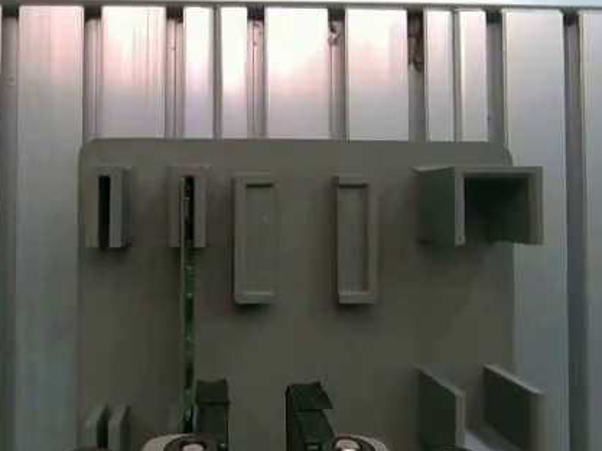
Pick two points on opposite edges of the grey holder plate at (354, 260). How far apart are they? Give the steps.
True size ≈ 20.5 cm
Edge pixels: (78, 331), (511, 331)
Size in the image = 511 - 78 = 433 px
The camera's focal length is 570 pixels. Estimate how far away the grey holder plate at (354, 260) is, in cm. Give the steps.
Depth = focal length · true size / size in the image = 570 · 20.5 / 433 = 27.0 cm
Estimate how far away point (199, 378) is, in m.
0.26
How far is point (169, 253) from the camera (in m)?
0.27
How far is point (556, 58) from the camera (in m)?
0.28
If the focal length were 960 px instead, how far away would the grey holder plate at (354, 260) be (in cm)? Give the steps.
Depth = focal length · true size / size in the image = 960 · 20.5 / 433 = 45.5 cm
